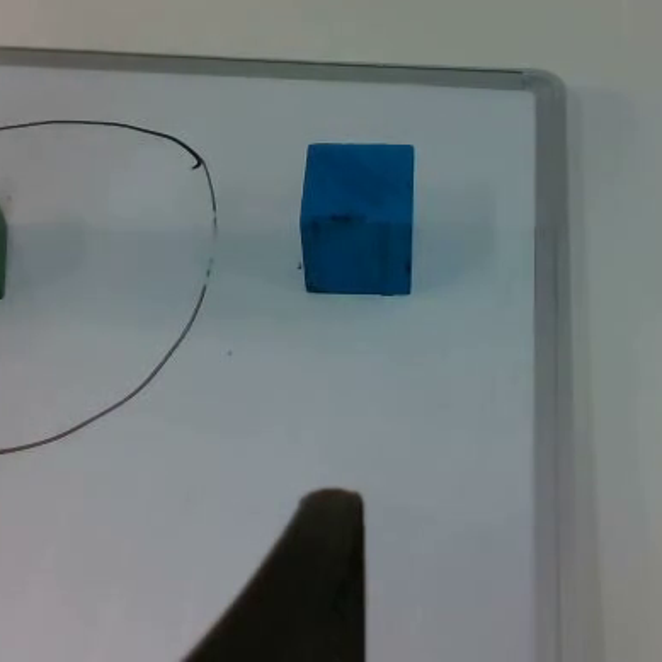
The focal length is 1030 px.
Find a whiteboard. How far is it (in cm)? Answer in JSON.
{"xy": [101, 543], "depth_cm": 39.5}
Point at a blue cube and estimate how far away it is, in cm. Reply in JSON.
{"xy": [359, 186], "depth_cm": 45.0}
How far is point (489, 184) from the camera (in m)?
0.524
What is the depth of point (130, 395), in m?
0.439
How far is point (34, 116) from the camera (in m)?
0.560
